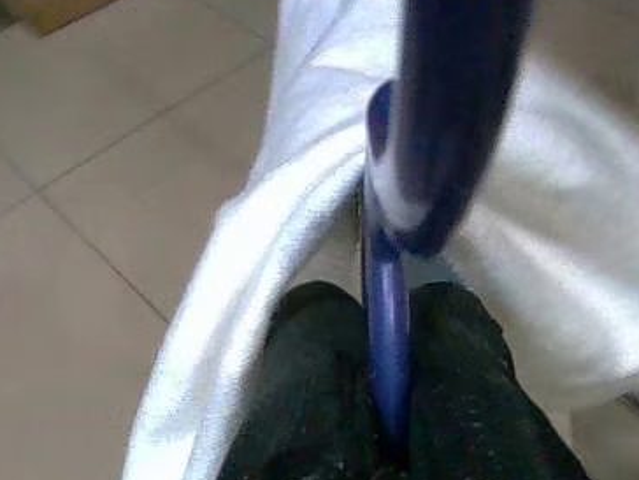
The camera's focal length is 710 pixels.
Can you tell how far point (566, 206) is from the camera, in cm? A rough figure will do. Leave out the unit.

13

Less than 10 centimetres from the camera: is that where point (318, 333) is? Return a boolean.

true

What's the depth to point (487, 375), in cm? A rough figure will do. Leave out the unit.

7

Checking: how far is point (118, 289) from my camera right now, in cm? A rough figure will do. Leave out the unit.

101

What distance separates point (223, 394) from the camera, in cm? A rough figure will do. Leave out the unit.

9

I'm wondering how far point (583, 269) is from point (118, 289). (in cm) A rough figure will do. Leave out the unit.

94

